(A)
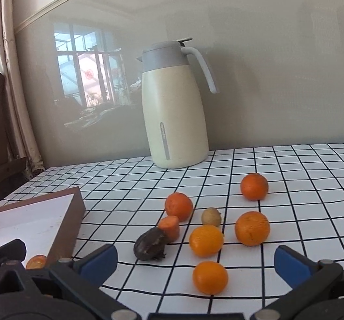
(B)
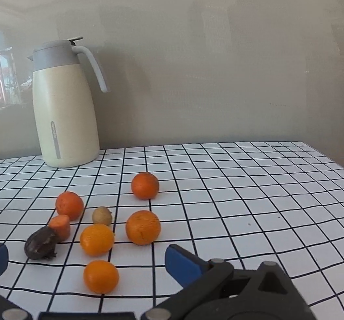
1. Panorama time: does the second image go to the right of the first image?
yes
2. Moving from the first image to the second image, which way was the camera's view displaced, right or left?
right
